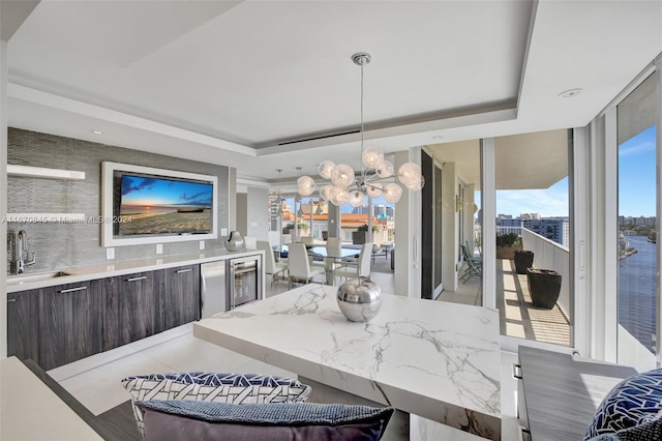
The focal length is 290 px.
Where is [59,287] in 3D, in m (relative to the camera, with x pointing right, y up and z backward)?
(-2.25, -0.55, -2.37)

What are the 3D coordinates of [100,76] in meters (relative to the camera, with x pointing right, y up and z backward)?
(-1.60, 1.00, -1.99)

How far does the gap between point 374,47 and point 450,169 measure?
2476 mm

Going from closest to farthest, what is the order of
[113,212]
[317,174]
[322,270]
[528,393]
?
[528,393] → [113,212] → [322,270] → [317,174]

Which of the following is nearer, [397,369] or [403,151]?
[397,369]

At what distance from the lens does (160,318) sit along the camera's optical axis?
308 cm

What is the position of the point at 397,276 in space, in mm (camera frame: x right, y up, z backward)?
(868, -734, -3725)

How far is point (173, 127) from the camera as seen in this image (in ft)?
9.64

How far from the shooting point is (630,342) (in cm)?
223

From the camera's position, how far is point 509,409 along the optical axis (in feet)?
7.02

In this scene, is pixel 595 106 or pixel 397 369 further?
pixel 595 106

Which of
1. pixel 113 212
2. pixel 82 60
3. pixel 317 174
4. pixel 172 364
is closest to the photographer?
pixel 82 60

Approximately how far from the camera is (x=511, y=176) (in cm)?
320

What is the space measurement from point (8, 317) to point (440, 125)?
383 cm

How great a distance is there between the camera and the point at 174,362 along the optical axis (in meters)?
2.76

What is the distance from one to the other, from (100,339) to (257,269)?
2.02 meters

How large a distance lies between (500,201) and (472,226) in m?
0.42

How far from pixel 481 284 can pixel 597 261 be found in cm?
104

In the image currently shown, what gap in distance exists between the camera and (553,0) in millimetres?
1109

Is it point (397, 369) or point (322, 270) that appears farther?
point (322, 270)

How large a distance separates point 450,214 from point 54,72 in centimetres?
394

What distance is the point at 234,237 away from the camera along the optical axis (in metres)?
4.20

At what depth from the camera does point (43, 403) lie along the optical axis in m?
0.85
